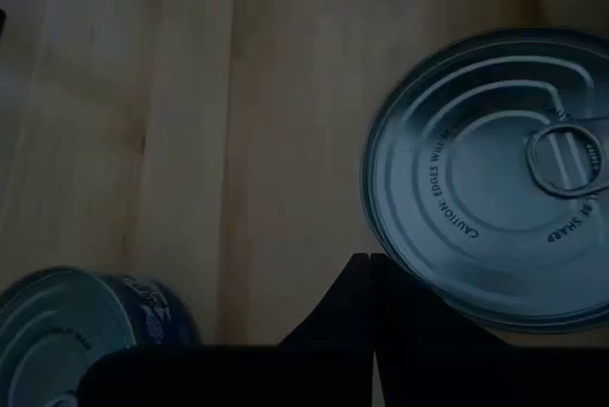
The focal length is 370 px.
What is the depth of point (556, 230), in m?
0.097
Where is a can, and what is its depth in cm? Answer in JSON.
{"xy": [526, 161], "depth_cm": 10.3}
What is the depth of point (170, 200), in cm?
16.9
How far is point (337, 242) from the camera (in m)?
0.141
